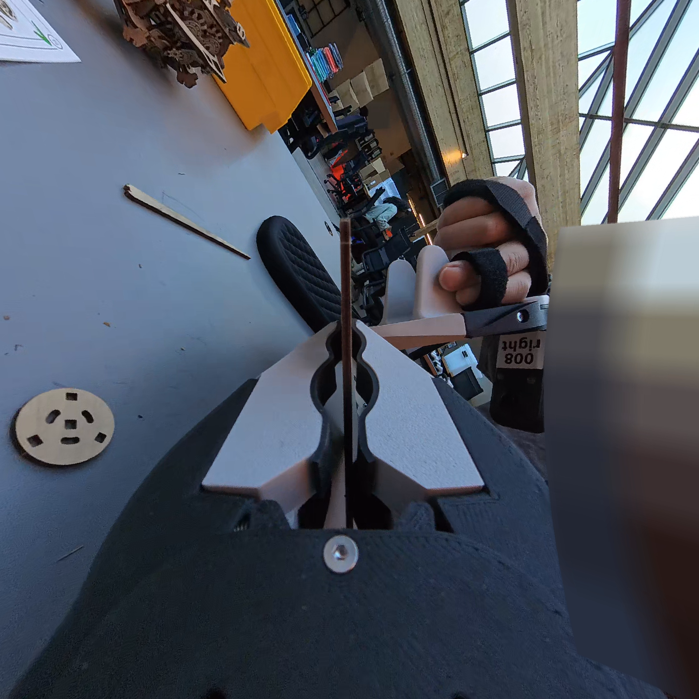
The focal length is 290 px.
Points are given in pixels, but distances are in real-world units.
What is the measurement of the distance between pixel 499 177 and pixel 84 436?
268 millimetres

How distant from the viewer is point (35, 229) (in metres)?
0.115

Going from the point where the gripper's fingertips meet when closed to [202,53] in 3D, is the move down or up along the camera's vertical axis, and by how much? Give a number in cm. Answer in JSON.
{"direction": "up", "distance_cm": 23.0}

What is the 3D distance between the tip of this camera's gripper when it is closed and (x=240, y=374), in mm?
84

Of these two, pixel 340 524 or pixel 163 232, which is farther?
pixel 340 524

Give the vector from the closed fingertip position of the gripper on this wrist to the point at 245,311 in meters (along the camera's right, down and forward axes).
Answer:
(-0.078, -0.015, 0.070)

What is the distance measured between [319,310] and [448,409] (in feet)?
0.814

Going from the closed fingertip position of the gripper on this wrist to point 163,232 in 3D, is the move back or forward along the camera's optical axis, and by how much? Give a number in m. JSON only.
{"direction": "forward", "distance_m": 0.025}

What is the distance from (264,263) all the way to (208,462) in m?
0.248

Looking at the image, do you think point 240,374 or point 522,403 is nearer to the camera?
point 240,374

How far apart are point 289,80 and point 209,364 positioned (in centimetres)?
40.2

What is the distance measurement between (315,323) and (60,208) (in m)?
0.216

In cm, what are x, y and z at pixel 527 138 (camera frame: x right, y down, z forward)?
(233.5, -276.4, 384.3)

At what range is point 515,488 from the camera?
64 millimetres

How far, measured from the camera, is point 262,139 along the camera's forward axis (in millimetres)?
463

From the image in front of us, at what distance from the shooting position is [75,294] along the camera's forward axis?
0.389 ft

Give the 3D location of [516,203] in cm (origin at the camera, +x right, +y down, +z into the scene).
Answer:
(10.6, -9.3, 18.6)

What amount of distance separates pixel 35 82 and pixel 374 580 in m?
0.247

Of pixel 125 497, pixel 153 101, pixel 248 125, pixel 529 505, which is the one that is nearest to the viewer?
pixel 529 505

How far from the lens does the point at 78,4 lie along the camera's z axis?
0.643 feet

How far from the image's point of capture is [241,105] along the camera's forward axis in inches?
15.40

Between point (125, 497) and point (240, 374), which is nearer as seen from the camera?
point (125, 497)

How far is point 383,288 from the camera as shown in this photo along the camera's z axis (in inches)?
118.98

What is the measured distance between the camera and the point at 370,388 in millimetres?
99

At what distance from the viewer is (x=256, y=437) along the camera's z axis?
2.99 inches

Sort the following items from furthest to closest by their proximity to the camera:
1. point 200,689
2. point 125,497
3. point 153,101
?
point 153,101, point 125,497, point 200,689

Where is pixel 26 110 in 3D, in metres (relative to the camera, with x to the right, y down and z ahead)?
(-0.146, -0.108, 0.132)
